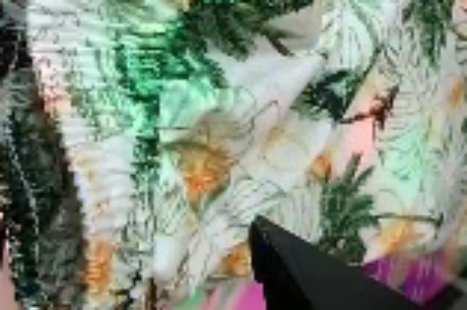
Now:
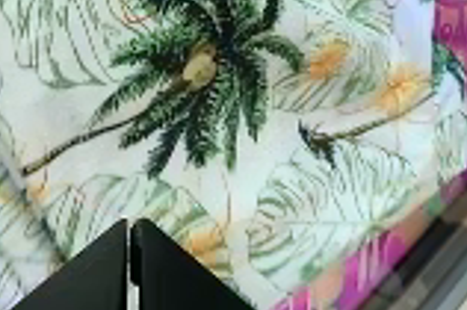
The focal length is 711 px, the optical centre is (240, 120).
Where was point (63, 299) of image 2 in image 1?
on the gripper
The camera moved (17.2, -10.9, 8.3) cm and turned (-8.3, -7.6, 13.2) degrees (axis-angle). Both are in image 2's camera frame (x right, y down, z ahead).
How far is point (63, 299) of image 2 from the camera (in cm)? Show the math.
In image 1: it moves with the camera, so can't triangulate
Estimated depth: about 11.6 cm
